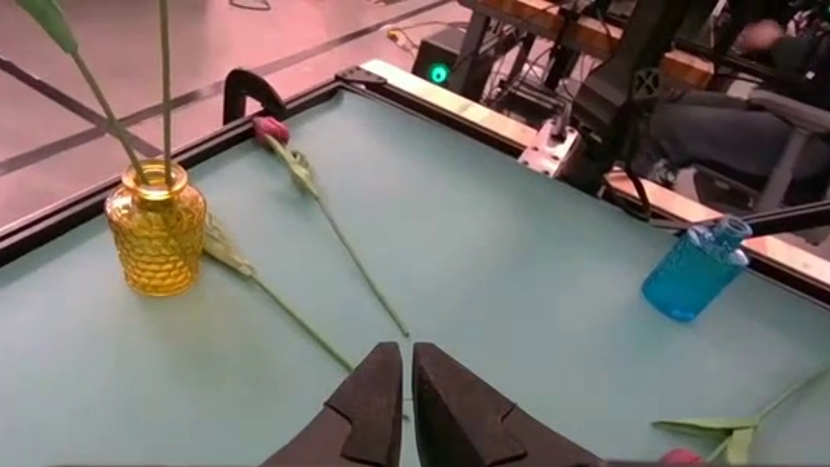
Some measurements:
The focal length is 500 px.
**Horizontal alignment with the green leaf located at (62, 33) requires moving which way, left or right?
(a) left (b) right**
a

**How far in front of the end effector tip, along its axis, is the green leaf located at (62, 33)?
(a) 146 mm (b) 574 mm (c) 364 mm (d) 231 mm**
d

